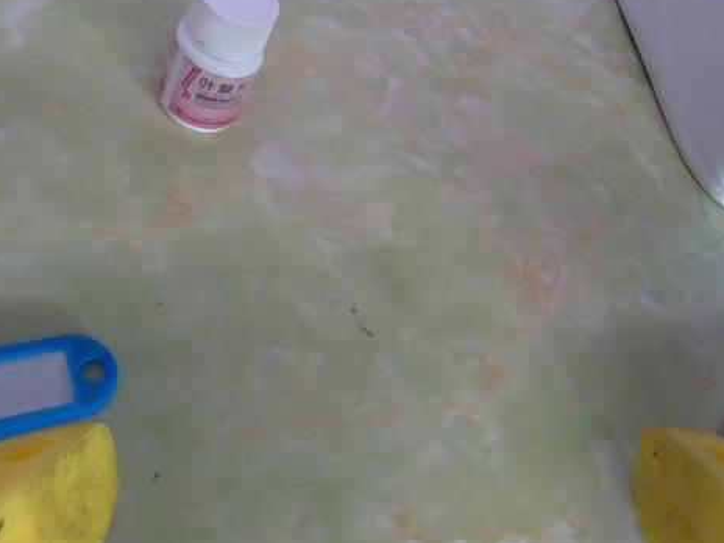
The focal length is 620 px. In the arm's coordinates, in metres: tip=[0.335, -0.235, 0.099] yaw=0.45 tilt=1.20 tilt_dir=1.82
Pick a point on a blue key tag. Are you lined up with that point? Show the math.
Blue key tag: at (0, 392)
Where the gripper would land if lowered straight down: (220, 517)
Gap right in the picture: about -0.058 m
Gap up in the picture: about 0.020 m
Picture right, in the arm's axes = (cos(yaw), sin(yaw)) = (cos(0.45), sin(0.45)) = (0.900, 0.435)
Picture up, in the arm's axes = (-sin(yaw), cos(yaw)) = (-0.435, 0.900)
Move = gap right * picture right + gap up * picture up = -0.058 * (0.900, 0.435) + 0.020 * (-0.435, 0.900) = (-0.061, -0.007) m
New position = tip + move = (0.335, -0.235) + (-0.061, -0.007) = (0.274, -0.242) m
Distance to move = sqrt((-0.061)^2 + (-0.007)^2) = 0.061 m
Lined up (within 0.02 m)? 0.061 >= 0.02, so no
